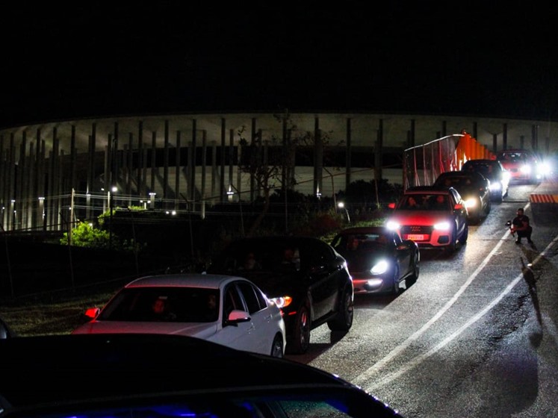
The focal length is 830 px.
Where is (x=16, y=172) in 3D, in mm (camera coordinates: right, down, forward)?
(-25132, -3545, 79874)

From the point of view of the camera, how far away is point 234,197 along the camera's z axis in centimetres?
6817

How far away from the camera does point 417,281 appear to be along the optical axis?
19.3 meters

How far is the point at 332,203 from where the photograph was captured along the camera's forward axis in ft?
128

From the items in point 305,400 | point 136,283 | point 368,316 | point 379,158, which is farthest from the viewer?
point 379,158

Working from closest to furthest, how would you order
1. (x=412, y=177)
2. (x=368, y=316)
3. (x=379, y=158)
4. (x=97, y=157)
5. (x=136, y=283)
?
(x=136, y=283) < (x=368, y=316) < (x=412, y=177) < (x=379, y=158) < (x=97, y=157)

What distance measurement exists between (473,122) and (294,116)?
13632 mm

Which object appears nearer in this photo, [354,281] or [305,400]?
[305,400]

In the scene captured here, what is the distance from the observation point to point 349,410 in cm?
287

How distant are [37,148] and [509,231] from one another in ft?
164

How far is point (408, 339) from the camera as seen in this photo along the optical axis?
13.0 metres

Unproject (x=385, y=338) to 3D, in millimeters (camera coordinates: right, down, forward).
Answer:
(1693, 2069, 13230)

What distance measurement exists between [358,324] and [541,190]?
29.5 m

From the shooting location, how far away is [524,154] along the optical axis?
46.1 m

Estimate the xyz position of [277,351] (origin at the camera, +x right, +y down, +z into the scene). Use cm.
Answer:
(-2, 182, 1056)

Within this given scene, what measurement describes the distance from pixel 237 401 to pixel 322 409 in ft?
13.7

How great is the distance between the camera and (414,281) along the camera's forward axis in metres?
19.3

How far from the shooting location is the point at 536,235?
27180mm

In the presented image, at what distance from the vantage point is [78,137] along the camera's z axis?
70650 mm

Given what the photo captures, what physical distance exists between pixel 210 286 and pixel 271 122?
5250 centimetres

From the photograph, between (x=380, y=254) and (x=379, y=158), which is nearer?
(x=380, y=254)

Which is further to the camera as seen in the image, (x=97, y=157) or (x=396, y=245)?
(x=97, y=157)

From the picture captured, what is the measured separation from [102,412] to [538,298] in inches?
599
